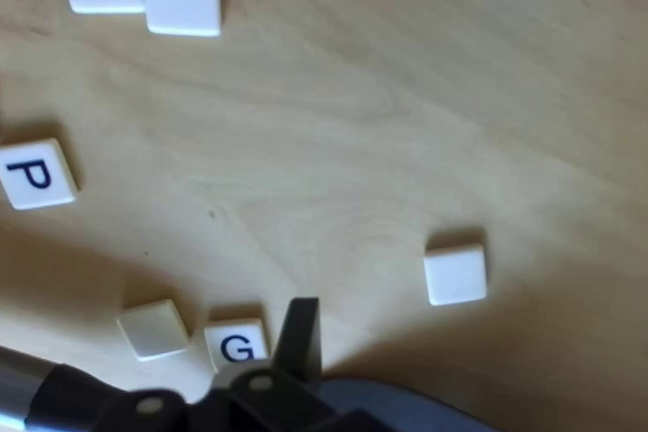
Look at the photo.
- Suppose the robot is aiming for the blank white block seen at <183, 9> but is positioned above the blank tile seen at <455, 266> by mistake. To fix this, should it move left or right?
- left
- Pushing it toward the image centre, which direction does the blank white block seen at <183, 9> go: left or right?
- right
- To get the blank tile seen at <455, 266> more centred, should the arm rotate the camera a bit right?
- yes
